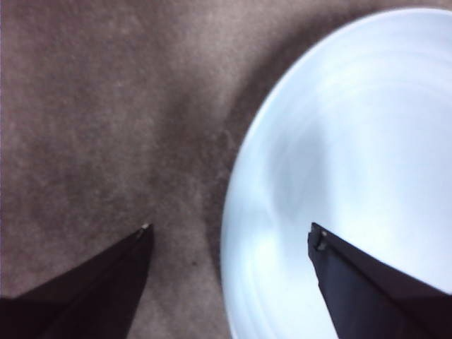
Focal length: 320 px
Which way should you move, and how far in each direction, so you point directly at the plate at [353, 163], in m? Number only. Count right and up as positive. +0.059, +0.020
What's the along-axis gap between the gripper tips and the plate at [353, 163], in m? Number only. 0.033
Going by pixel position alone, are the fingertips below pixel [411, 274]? no
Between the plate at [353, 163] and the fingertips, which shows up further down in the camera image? the fingertips
